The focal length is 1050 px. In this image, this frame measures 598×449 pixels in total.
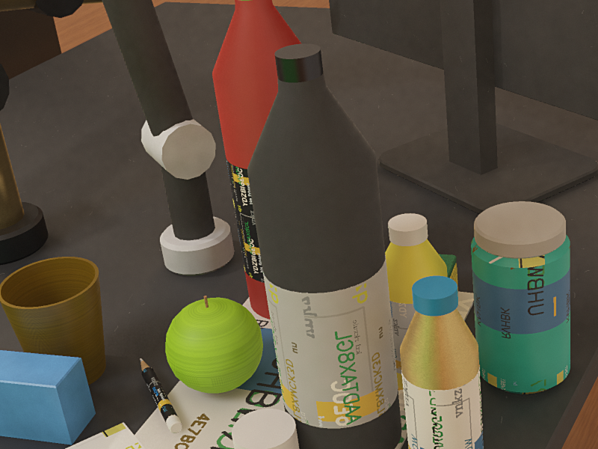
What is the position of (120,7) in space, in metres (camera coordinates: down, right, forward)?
(-0.196, -0.161, 0.948)

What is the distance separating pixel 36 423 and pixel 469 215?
509mm

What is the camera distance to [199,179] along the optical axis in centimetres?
104.7

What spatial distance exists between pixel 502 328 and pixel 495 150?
411mm

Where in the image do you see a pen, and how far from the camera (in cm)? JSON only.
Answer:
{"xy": [161, 398], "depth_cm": 86.9}

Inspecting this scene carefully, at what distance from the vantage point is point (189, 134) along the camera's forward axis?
1011 millimetres

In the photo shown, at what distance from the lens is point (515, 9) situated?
1.079m

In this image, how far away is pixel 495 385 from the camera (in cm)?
84.0

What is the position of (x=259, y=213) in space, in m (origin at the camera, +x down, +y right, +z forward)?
(-0.007, -0.027, 0.706)

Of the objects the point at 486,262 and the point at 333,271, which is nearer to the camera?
the point at 333,271

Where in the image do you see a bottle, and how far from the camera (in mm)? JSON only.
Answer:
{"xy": [440, 371], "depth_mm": 692}

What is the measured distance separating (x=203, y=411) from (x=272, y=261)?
0.207 meters

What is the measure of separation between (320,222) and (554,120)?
718 mm

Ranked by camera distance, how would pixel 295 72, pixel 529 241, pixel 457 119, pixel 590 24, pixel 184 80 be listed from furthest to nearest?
pixel 184 80 → pixel 457 119 → pixel 590 24 → pixel 529 241 → pixel 295 72

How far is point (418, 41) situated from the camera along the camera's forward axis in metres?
1.239

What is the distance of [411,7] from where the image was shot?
4.029 feet

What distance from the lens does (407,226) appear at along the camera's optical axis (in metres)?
0.808

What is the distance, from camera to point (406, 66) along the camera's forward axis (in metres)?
1.563

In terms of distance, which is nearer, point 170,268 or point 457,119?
point 170,268
